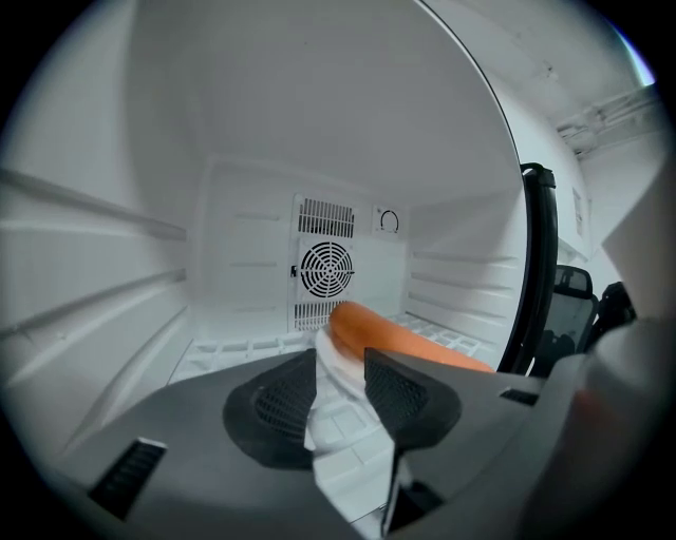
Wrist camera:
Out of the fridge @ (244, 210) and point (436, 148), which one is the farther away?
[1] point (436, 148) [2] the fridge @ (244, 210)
2

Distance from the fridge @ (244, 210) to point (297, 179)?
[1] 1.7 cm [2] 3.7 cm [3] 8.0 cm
3

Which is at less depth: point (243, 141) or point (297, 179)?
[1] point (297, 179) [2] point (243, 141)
2

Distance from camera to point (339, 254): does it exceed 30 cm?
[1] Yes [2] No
2

